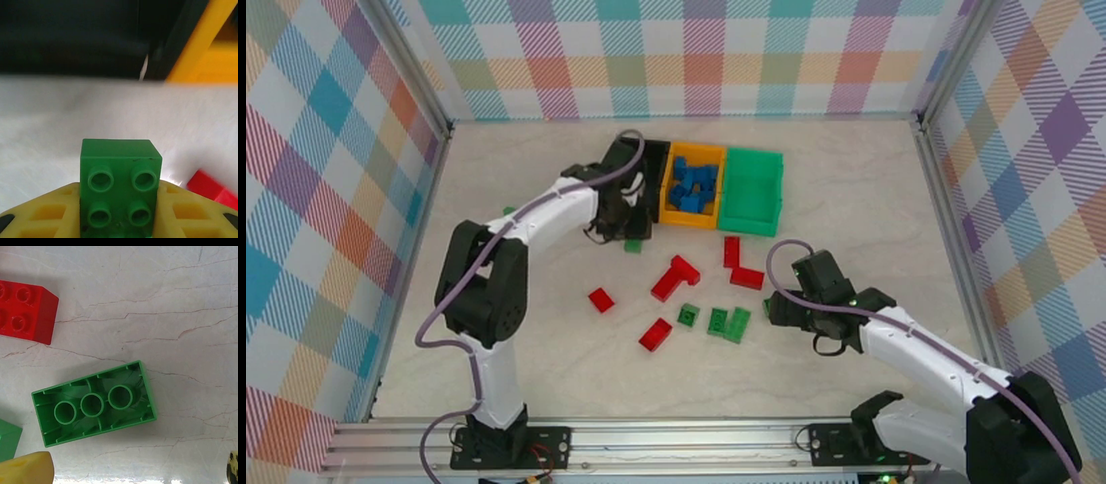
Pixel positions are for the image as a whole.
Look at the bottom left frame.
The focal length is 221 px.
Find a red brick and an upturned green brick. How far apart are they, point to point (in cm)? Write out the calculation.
Red brick: at (7, 306), depth ≈ 12.6 cm
Upturned green brick: at (94, 403), depth ≈ 12.5 cm
Difference in the image plane ≈ 7.5 cm
Depth difference = 12.6 − 12.5 = 0.1 cm
Straight-line distance = √(difference in the image plane² + depth difference²) = √(7.5² + 0.1²) = 7.5 cm
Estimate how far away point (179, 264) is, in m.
0.130
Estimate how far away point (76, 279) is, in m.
0.141
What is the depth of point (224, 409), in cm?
12.7
